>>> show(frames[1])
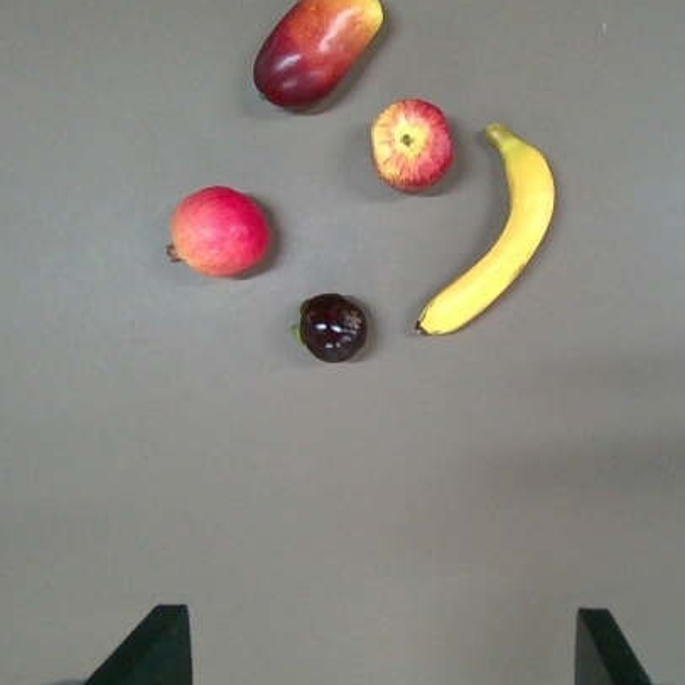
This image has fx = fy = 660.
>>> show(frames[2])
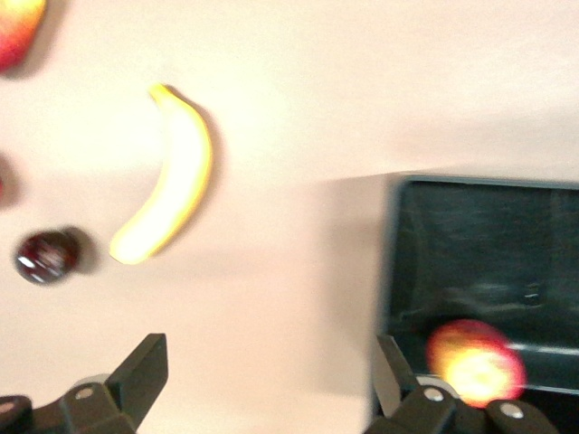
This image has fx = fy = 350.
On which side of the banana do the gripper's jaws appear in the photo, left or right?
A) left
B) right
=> B
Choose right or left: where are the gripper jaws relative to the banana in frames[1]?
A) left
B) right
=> A
